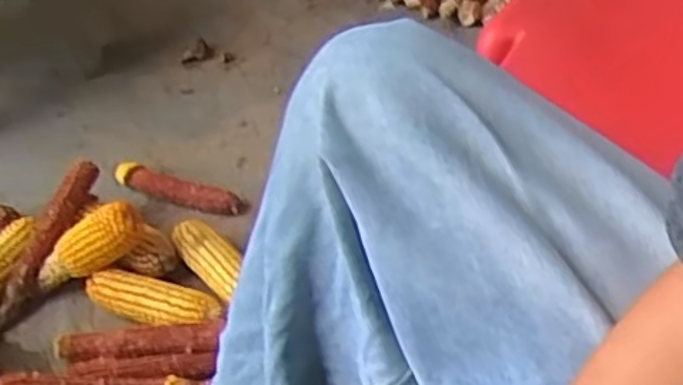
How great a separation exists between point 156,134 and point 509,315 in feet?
2.560

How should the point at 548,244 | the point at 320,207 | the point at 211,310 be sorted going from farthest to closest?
the point at 211,310
the point at 320,207
the point at 548,244

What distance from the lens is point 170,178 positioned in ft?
3.208

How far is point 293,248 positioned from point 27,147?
738mm

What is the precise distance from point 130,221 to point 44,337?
0.149 m

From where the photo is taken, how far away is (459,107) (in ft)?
1.188

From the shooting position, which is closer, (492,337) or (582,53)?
(492,337)

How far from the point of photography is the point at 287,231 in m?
0.445

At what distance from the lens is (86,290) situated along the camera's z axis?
2.854 feet

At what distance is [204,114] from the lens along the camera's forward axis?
3.616 ft

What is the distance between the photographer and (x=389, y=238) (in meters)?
0.376

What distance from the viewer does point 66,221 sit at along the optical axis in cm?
89.9

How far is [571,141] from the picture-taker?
0.361m

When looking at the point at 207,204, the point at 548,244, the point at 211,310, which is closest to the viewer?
the point at 548,244

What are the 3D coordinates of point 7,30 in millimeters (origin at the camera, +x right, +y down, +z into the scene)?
(-483, -235, 1214)

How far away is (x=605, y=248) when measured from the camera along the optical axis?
353mm

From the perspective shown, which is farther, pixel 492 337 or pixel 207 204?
pixel 207 204

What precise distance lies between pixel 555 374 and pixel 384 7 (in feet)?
3.232

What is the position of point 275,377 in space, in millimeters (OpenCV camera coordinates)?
(-40, 113, 501)

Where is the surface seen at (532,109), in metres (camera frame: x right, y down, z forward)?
(0.088, -0.038, 0.372)

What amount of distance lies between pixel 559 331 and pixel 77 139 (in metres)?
0.850

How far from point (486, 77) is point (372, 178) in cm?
7.2
